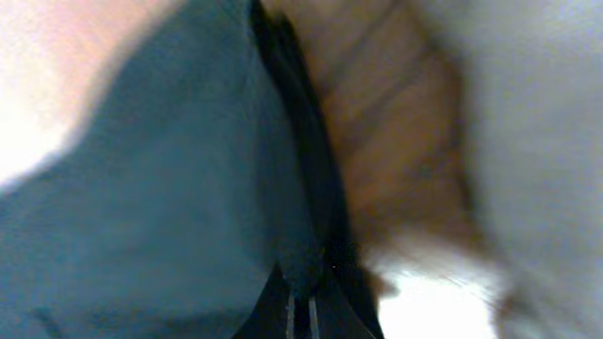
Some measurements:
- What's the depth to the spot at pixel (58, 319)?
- 19.5 centimetres
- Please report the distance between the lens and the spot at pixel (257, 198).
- 13.1 centimetres
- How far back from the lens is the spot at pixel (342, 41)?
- 10.9 centimetres
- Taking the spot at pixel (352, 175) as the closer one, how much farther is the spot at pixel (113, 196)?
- 5.3 centimetres
